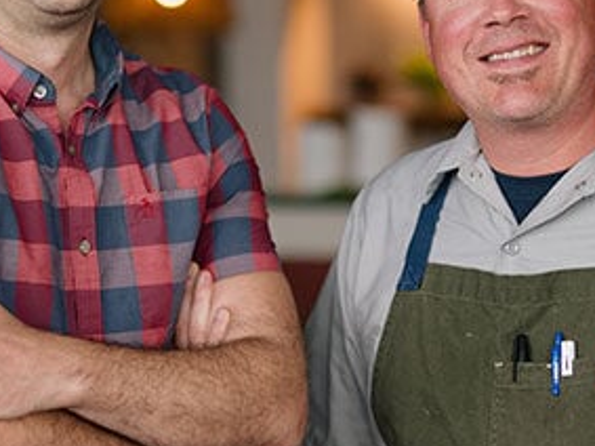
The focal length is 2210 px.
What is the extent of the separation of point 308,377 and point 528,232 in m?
0.31

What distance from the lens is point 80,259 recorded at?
7.70ft

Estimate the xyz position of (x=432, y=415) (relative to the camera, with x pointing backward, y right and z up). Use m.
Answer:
(-2.50, 0.15, -0.22)

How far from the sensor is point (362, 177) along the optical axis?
364 inches

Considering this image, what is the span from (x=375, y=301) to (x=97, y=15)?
0.47 metres

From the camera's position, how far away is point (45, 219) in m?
2.32

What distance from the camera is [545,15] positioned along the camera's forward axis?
238 centimetres

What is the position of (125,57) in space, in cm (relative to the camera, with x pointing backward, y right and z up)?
(-247, -19, 18)

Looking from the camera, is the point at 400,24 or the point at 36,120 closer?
the point at 36,120

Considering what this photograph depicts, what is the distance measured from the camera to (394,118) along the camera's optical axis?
355 inches

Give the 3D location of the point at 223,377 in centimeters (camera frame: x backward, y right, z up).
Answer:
(-231, -8, -16)

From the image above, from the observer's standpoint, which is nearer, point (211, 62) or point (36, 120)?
point (36, 120)

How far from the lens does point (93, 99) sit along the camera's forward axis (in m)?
2.40

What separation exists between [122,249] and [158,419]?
8.9 inches

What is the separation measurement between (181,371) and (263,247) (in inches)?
10.3

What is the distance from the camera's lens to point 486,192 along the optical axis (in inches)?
98.5

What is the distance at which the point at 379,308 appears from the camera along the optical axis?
8.47 feet

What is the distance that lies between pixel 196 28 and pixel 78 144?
10318mm

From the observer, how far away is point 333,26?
13.8 m

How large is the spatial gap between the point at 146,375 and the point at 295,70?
37.1 ft
